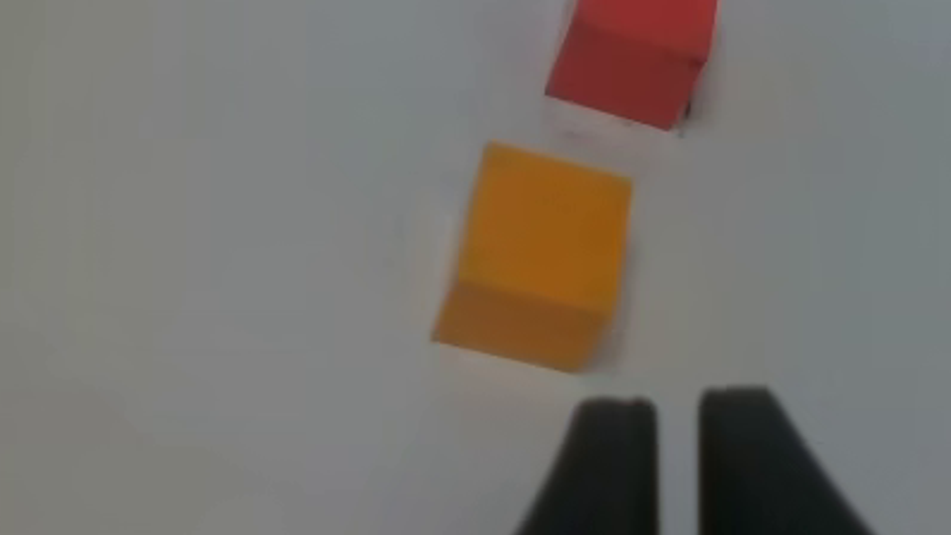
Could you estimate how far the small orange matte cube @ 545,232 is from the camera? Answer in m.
0.356 m.
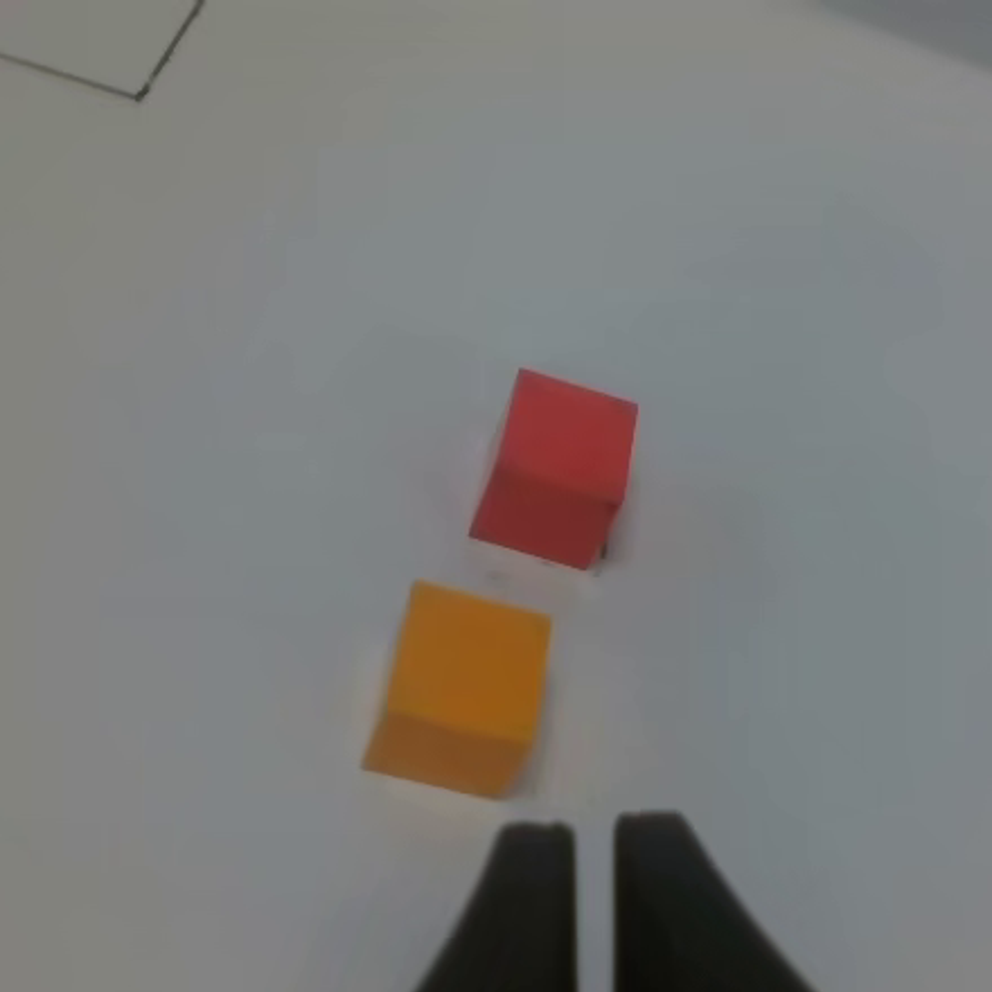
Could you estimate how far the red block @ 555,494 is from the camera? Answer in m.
0.405 m.
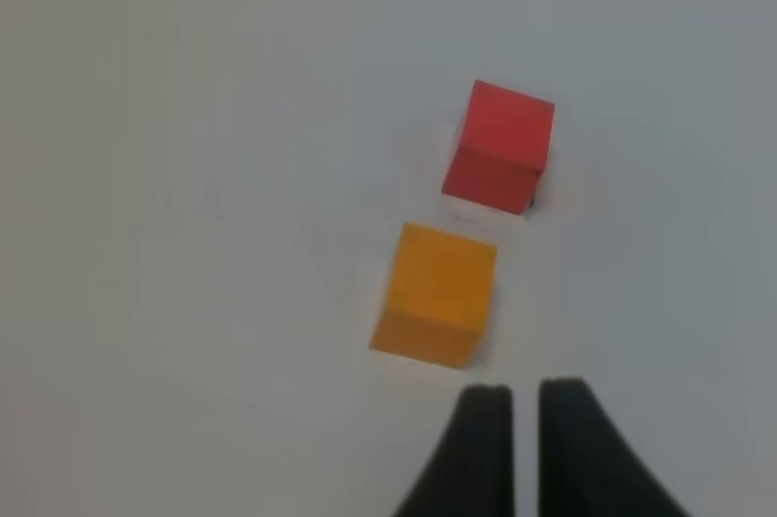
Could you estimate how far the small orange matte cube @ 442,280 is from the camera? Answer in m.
0.356 m.
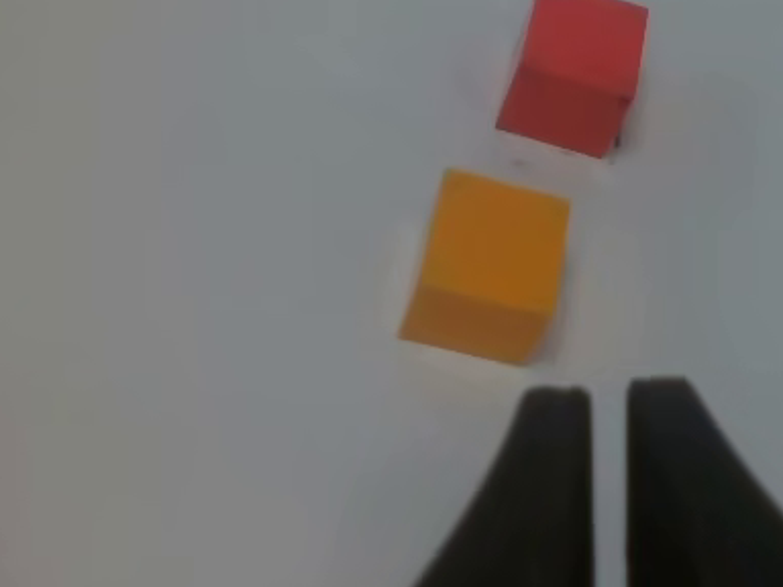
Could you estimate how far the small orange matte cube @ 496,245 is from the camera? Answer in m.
0.357 m.
